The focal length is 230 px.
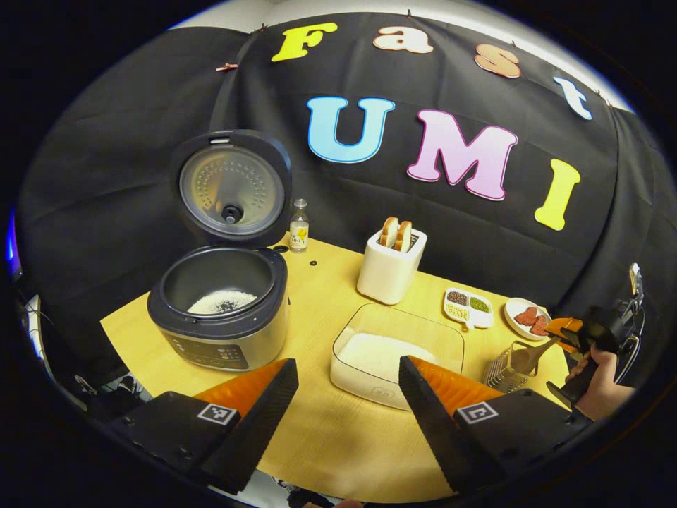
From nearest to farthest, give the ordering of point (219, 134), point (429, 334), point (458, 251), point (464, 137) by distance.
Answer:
1. point (219, 134)
2. point (429, 334)
3. point (464, 137)
4. point (458, 251)

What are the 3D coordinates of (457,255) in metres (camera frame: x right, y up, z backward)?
(0.429, -0.002, -0.736)

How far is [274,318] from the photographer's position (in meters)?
0.302

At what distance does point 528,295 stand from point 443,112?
87.1 centimetres

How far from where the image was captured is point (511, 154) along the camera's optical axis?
52.2 cm

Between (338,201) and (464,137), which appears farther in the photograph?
(338,201)

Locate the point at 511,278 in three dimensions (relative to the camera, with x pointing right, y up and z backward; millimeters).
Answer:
(672, -104, -683)

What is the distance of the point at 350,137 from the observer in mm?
700

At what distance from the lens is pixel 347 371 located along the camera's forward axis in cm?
29.2

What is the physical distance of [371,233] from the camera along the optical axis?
813 mm

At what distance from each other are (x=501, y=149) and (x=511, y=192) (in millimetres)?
178

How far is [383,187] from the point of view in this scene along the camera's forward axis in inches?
29.20

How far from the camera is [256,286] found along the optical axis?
1.402 ft

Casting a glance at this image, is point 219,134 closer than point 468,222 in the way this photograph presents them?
Yes

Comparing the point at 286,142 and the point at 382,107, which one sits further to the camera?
the point at 286,142

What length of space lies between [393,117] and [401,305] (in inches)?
27.17

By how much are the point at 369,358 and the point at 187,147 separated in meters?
0.508

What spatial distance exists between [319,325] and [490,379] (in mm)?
383

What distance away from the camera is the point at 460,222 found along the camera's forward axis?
27.32 inches

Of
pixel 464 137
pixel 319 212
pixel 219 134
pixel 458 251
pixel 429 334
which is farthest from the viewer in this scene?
pixel 319 212

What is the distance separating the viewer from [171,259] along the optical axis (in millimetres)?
839

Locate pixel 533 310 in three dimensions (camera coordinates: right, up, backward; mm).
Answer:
(656, -211, -523)

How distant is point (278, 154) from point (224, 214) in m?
0.172
